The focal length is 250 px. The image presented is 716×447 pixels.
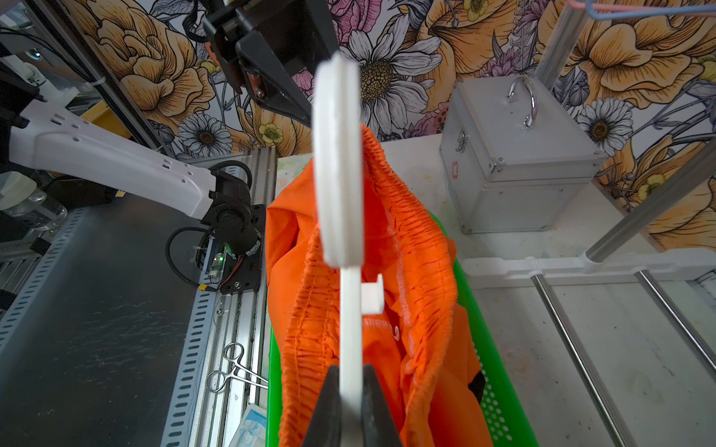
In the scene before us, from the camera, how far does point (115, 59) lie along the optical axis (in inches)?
20.64

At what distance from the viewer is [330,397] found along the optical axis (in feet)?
0.25

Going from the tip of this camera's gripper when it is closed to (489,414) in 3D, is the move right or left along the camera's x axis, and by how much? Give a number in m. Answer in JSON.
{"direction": "right", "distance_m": 0.152}

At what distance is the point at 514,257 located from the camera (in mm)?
460

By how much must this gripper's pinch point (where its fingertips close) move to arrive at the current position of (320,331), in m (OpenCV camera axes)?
(-0.022, 0.013, 0.080)

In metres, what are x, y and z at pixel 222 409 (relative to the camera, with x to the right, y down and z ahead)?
(-0.189, 0.240, 0.368)

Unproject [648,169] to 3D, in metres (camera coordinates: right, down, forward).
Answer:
(0.560, -0.114, 0.473)

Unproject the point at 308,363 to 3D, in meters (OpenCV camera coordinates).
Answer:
(-0.029, 0.080, 0.166)

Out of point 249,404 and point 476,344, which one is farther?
point 249,404

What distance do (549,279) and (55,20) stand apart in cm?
95.3

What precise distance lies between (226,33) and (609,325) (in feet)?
1.96

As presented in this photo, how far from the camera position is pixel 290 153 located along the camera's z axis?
0.73 meters

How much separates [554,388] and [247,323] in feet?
1.54

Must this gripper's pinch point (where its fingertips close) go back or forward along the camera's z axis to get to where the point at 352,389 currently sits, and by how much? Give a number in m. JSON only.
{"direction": "back", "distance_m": 0.020}

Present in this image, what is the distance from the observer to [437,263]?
0.17m

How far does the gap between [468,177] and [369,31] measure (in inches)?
14.15

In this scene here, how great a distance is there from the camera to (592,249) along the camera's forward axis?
1.237 feet

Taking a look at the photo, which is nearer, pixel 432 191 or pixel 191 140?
pixel 432 191

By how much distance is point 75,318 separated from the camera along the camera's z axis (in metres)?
0.47

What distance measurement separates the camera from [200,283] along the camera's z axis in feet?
1.58

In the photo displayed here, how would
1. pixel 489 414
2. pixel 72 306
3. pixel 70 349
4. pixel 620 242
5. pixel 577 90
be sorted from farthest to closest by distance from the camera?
pixel 577 90 > pixel 72 306 > pixel 70 349 > pixel 620 242 > pixel 489 414

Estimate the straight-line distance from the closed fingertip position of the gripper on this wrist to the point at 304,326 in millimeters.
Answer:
84

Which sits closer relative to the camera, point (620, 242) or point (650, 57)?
point (620, 242)

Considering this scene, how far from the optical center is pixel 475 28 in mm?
550

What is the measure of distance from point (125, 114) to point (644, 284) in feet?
3.43

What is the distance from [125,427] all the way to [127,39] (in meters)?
0.65

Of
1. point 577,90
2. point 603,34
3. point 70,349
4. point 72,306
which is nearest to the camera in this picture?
point 70,349
